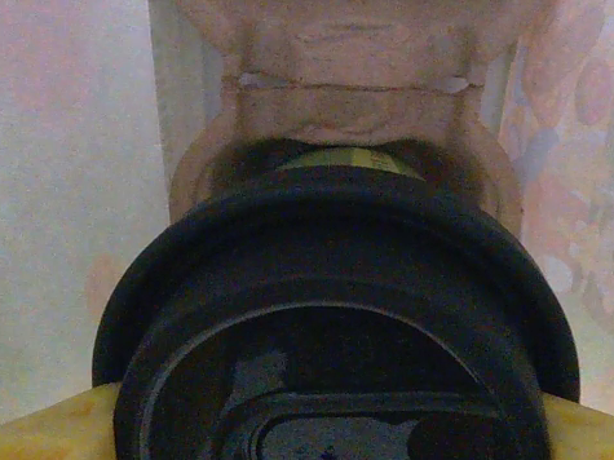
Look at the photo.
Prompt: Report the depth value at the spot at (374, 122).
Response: ~14.1cm

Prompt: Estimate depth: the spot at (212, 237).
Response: ~8.9cm

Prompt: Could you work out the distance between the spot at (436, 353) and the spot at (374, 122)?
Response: ~7.8cm

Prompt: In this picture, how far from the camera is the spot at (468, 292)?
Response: ~8.1cm

